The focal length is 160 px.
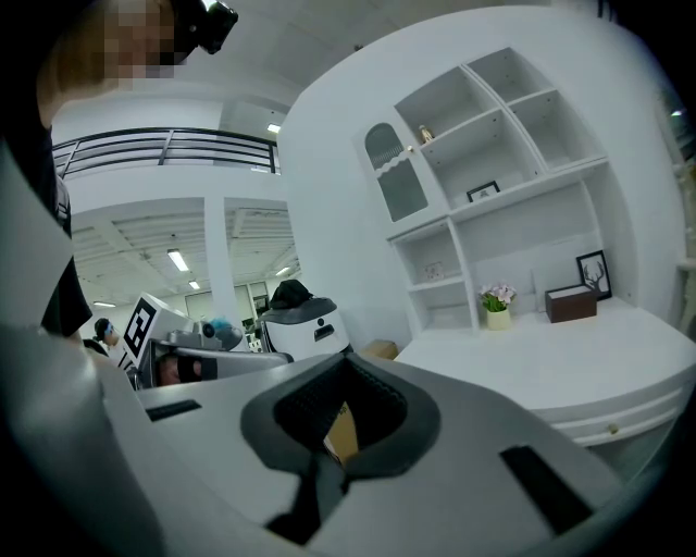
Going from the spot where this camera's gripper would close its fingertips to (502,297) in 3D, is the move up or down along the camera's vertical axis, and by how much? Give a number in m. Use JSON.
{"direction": "down", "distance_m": 0.033}

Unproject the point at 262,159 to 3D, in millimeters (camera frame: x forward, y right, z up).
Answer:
(2117, -1393, 1852)

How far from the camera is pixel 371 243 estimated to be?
3.788 feet

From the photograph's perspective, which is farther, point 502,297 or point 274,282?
point 274,282

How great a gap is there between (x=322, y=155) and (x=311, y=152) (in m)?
0.228

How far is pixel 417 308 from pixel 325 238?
1.063 metres

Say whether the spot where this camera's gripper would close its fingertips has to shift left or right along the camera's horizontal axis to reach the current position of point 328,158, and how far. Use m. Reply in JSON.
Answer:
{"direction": "left", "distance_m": 0.190}

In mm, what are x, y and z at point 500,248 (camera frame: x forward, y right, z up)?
(610, 710, 127)

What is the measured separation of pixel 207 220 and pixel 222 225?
6.63 inches

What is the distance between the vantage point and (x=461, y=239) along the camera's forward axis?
2.170 ft

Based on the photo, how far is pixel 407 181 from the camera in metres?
0.643

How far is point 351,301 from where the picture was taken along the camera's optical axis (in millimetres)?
1371

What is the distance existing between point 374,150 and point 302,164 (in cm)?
130.7

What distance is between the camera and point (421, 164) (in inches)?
22.90

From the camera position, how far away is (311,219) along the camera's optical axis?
5.380ft

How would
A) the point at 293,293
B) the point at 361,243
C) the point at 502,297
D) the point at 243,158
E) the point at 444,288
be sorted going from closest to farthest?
the point at 502,297 < the point at 444,288 < the point at 293,293 < the point at 361,243 < the point at 243,158

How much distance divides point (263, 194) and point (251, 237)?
151.4cm

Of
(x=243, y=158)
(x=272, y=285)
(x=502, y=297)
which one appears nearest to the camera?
(x=502, y=297)

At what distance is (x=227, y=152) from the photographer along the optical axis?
69.50 inches

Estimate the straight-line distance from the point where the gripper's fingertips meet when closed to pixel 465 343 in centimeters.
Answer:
67.6

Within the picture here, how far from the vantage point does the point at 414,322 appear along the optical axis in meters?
0.749

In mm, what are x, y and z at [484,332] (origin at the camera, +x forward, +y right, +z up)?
(559, 566, -240)

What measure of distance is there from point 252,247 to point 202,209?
199.7 cm

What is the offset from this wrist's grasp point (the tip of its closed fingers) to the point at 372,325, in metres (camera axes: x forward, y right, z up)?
(1.130, 0.180, -0.337)

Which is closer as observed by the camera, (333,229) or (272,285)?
(333,229)

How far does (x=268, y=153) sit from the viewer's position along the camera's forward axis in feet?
7.088

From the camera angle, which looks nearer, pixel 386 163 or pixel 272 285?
pixel 386 163
